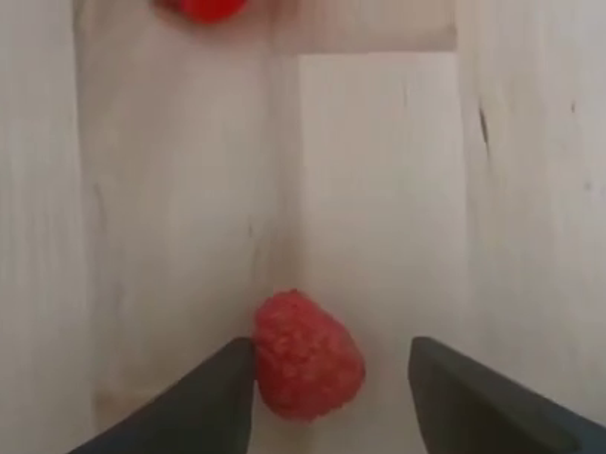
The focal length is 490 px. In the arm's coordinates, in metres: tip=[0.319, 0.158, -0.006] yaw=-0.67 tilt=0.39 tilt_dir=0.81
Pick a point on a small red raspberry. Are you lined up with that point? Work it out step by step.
Small red raspberry: pixel (308, 356)
Where the gripper would land: (341, 352)
Offset right in the picture ≈ -0.008 m
Offset up in the picture ≈ 0.000 m
Picture right, in the arm's axes = (cos(yaw), sin(yaw)) = (cos(-0.67), sin(-0.67)) = (0.784, -0.621)
Picture up, in the arm's axes = (-sin(yaw), cos(yaw)) = (0.621, 0.784)
Move = offset right × picture right + offset up × picture up = -0.008 × (0.784, -0.621) + 0.000 × (0.621, 0.784) = (-0.006, 0.005) m
Target = tip + move = (0.319, 0.158) + (-0.006, 0.005) = (0.313, 0.163) m
Distance to move = √((-0.006)² + 0.005²) = 0.008 m
Lined up (within 0.02 m)? 0.008 < 0.02, so yes
